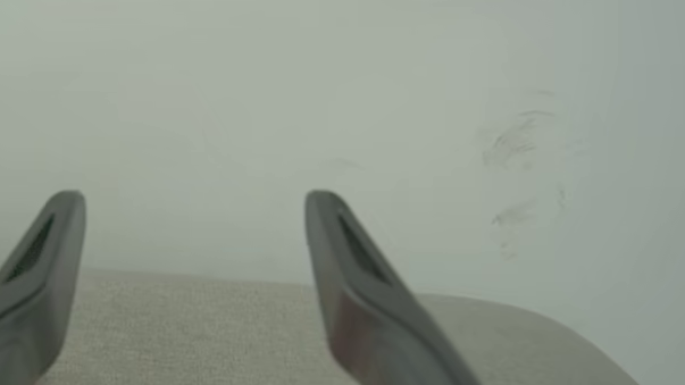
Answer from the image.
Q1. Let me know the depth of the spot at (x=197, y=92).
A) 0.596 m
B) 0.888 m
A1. A

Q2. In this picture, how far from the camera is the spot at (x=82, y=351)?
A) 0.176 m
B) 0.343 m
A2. B

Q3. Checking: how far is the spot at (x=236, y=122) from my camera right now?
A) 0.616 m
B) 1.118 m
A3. A

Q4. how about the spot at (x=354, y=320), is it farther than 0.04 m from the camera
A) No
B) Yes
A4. B

